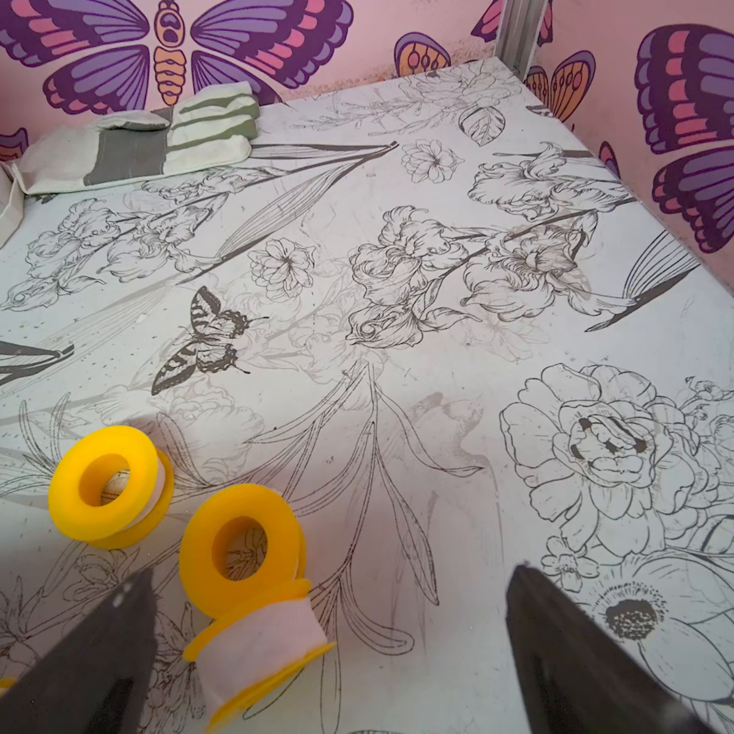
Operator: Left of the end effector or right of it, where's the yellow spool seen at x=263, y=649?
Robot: left
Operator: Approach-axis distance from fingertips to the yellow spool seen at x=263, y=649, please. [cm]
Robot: 2.9 centimeters
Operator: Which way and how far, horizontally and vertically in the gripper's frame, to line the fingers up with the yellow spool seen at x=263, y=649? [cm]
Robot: 2.6 centimeters left, 7.0 centimeters down
